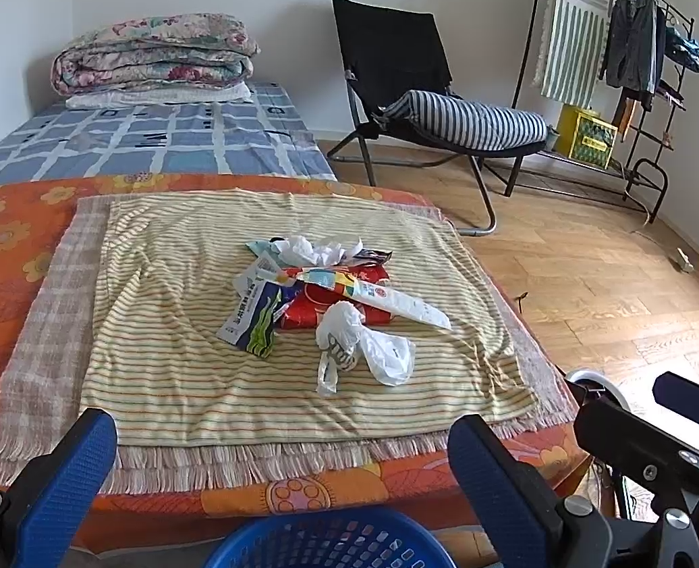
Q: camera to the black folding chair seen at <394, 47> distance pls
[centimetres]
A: roughly 162.7 centimetres
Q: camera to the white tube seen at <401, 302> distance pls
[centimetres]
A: roughly 49.7 centimetres
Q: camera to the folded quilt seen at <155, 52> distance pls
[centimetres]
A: roughly 115.9 centimetres
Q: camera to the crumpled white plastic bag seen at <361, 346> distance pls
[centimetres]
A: roughly 41.2 centimetres
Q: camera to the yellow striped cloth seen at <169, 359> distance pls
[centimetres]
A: roughly 38.5 centimetres
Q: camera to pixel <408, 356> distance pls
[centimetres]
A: roughly 44.9 centimetres
